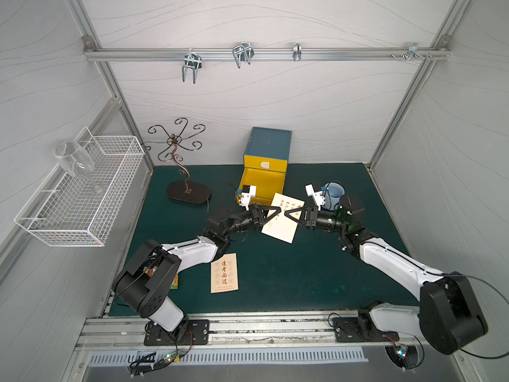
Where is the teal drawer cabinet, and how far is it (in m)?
(265, 142), 1.027 m
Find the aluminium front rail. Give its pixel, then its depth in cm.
(111, 333), 76.8 cm
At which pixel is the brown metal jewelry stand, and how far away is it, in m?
(189, 191), 1.112 m
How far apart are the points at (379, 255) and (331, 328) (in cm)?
36.4
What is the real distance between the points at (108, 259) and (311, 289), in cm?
77.1
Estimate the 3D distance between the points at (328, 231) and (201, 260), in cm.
38.2
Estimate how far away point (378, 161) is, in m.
1.226
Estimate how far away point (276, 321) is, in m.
0.781
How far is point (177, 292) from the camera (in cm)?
83.2
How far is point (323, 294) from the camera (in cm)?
82.3
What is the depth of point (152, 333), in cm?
73.7
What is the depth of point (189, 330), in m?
0.747
